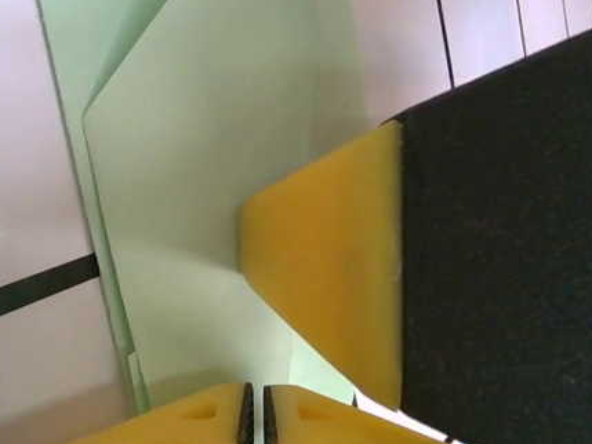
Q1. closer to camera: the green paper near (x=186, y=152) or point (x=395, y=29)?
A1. green paper near (x=186, y=152)

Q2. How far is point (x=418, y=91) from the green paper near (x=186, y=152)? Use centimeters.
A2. 10.7

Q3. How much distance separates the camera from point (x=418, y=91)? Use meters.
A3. 0.184

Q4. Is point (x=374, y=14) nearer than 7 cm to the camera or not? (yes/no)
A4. No.

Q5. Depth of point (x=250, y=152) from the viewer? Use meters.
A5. 0.116

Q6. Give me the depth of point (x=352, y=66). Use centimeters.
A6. 15.2

